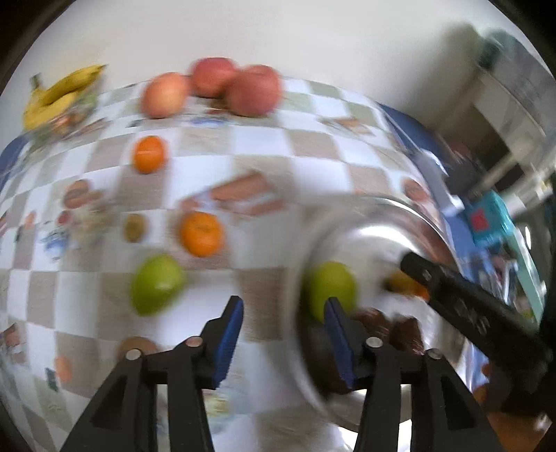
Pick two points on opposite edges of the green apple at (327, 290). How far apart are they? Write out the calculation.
Physical span ≈ 4.1 cm
Opposite edges: (306, 297), (356, 281)
Span in pixels = √((356 − 306)² + (297 − 281)²) = 52 px
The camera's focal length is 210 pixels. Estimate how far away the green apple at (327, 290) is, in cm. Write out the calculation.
Depth = focal length × physical span / span in pixels = 210 × 4.1 / 52 = 16.6 cm
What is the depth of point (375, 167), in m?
0.255
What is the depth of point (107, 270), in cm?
14.8
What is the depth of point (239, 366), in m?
0.148
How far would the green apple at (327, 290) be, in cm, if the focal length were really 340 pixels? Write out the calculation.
Depth = focal length × physical span / span in pixels = 340 × 4.1 / 52 = 26.8 cm
